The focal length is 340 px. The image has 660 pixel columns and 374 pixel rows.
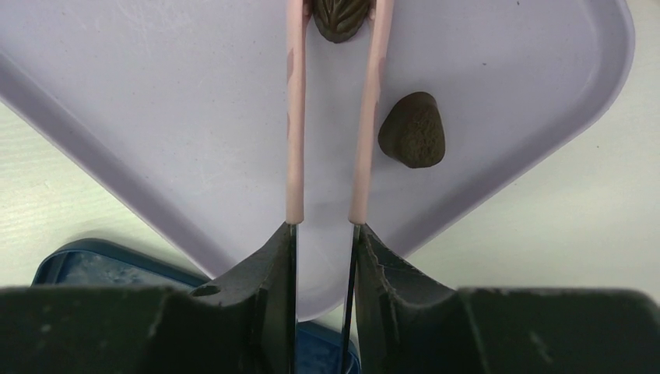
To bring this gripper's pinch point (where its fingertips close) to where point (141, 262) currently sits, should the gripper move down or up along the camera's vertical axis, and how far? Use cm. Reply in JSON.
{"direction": "down", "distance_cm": 2.2}

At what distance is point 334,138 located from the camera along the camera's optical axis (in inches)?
6.35

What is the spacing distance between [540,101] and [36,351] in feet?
0.63

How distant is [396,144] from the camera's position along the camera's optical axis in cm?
15.2

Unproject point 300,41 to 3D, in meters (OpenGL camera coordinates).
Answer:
(-0.010, 0.051, -0.117)

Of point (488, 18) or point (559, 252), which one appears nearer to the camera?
point (488, 18)

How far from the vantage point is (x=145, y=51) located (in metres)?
0.14

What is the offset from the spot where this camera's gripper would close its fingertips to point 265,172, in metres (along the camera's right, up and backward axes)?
(-0.029, 0.024, -0.016)

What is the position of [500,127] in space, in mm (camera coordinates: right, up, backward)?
(85, 30, -164)

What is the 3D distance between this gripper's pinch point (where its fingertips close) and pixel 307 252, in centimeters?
3.9

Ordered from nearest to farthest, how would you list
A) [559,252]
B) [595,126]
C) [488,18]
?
[488,18]
[595,126]
[559,252]

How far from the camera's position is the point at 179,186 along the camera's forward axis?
165 millimetres

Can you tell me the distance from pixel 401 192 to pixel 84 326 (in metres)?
0.15

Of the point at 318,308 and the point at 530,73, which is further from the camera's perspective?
the point at 318,308

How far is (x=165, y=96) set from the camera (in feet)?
0.49

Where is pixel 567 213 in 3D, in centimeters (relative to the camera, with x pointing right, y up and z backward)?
(13.4, -1.4, -18.7)

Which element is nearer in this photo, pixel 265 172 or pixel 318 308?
pixel 265 172

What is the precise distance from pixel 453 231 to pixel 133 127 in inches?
6.71

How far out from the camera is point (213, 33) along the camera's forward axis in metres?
0.14

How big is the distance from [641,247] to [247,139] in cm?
23.6

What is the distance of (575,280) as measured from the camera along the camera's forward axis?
8.05 inches

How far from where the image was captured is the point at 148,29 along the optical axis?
0.14 m

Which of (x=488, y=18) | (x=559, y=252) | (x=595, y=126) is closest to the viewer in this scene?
(x=488, y=18)

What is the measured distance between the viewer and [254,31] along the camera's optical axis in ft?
0.47

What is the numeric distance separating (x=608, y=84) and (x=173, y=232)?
0.723 feet

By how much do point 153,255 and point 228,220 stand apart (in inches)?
1.86

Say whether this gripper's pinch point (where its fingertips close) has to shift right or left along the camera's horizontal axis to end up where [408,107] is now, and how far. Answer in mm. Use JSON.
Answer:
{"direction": "right", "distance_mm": 38}
